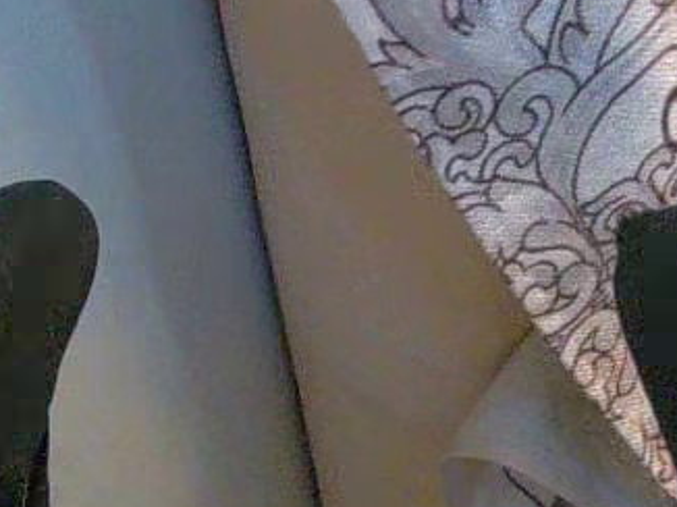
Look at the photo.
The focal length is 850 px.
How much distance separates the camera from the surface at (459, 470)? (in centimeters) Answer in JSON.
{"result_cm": 40.2}
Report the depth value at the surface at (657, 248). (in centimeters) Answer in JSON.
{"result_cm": 9.2}
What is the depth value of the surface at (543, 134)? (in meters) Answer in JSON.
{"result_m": 0.256}
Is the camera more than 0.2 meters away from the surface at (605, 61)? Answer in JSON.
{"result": true}
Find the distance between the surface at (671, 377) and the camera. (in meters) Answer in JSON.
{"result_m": 0.091}
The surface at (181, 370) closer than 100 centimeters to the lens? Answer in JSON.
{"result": true}
